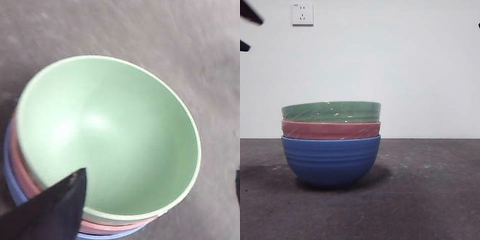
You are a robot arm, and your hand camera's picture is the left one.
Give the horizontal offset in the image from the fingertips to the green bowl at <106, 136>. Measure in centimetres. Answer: 6.0 centimetres left
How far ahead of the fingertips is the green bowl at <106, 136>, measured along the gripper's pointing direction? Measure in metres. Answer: roughly 0.213 metres
